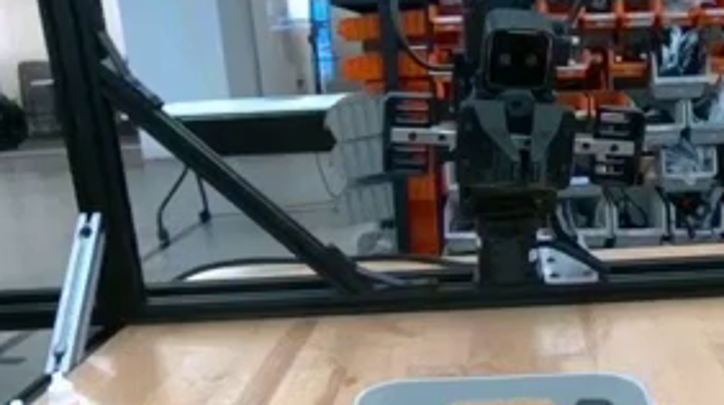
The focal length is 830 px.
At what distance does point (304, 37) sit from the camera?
5.04 m

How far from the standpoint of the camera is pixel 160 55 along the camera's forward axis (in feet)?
16.90

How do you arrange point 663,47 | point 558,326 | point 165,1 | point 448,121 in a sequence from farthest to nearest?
point 165,1 > point 663,47 > point 558,326 > point 448,121

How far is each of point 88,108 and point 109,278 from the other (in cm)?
14.9

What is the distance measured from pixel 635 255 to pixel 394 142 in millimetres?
342

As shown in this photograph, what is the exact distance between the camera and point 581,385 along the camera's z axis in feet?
1.24

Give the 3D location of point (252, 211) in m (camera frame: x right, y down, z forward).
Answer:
(-0.093, 0.010, 0.768)

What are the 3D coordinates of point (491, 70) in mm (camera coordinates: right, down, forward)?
(93, -92, 596)

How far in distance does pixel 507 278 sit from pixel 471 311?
45mm

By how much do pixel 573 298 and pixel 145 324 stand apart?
396mm

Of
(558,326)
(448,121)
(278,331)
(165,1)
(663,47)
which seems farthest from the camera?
(165,1)

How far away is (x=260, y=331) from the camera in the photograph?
75.6 cm

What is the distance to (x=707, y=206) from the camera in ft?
7.19

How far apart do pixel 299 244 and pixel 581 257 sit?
0.26 meters

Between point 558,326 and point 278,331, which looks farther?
point 278,331

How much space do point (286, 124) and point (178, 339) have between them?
2227 mm

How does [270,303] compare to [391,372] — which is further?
[270,303]

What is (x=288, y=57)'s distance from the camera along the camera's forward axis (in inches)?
199.34

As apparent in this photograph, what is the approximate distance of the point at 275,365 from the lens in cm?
66.8

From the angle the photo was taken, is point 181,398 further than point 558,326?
No

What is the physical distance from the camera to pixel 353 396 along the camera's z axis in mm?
595

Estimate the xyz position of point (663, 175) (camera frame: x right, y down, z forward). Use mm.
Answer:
(810, -75, 2175)

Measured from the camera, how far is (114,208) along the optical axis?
792mm
